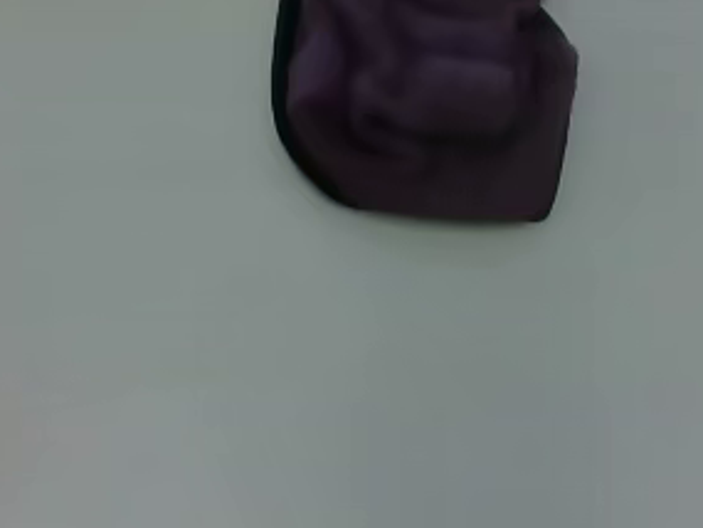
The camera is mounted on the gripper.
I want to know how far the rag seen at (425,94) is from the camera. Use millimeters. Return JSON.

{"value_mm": 554}

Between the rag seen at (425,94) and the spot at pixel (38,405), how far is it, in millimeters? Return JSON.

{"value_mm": 179}

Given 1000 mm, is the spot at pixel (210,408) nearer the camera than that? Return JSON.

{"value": true}

